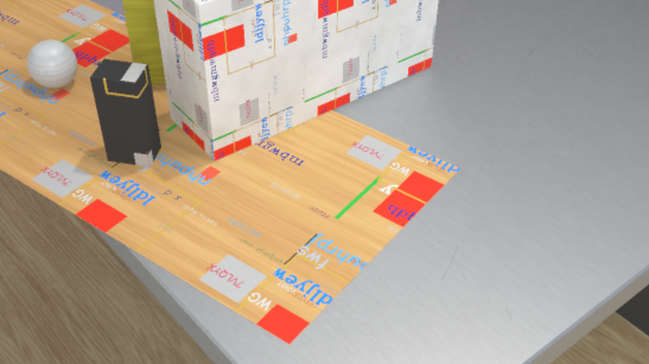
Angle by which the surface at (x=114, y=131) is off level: 90°
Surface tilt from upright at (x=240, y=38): 0°
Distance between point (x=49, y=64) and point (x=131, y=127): 5.2 in
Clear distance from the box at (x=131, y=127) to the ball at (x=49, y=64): 3.5 in
